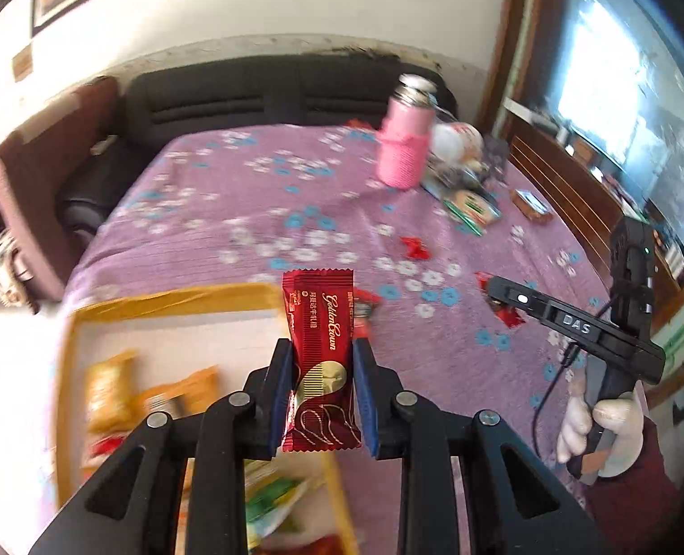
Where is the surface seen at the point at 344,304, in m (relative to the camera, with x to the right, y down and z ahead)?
(0.001, 0.012, 0.124)

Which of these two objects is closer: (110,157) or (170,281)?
(170,281)

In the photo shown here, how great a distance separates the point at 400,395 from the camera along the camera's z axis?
3.12 inches

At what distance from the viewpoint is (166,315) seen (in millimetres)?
224

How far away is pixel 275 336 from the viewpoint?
0.248m

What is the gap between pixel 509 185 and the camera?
52.4 cm

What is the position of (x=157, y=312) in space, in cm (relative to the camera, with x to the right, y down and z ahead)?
(-17.4, 3.4, 21.9)

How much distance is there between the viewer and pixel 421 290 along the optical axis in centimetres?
31.0

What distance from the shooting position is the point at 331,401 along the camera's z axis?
0.108m

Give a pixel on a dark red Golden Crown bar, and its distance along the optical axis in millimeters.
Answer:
[320,335], 118 millimeters

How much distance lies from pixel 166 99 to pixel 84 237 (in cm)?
79.5

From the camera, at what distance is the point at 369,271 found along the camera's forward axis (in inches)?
12.44

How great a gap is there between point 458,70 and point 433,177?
152.7 cm

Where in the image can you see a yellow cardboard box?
(174, 297)

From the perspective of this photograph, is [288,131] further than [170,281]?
Yes

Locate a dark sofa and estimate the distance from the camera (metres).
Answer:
(268, 102), 1.127 metres

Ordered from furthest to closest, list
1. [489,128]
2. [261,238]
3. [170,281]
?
1. [489,128]
2. [261,238]
3. [170,281]

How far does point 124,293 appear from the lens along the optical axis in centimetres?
24.3

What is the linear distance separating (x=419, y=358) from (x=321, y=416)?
6.83 inches

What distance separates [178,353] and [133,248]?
16.5 centimetres
